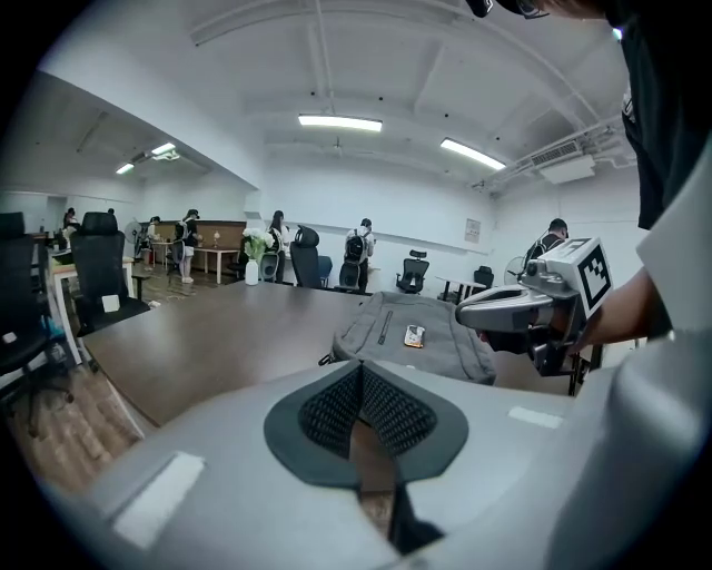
1. I want to know how far the surface at (378, 189) is from the camera. Use millimetres. Roughly is fine.
Approx. 3271 millimetres
2. distance from camera to the backpack at (445, 354) in millimetres? Roughly is fine.
Approx. 307 millimetres
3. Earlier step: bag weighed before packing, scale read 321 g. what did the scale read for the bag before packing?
321 g
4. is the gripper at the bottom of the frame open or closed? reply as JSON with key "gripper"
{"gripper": "closed"}
5. What is the distance between the camera and the surface at (490, 305) in millimetres? Roughly is fine.
Approx. 146 millimetres
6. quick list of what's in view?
A grey backpack with a small device on it, a brown table, white flowers in a vase, office chairs, several people and another handheld gripper.
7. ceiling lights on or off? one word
On
